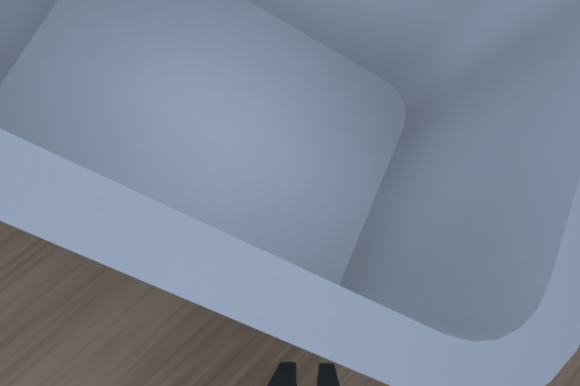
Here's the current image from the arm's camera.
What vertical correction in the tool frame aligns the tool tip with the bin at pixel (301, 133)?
up by 52 mm

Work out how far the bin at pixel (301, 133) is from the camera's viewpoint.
136 mm

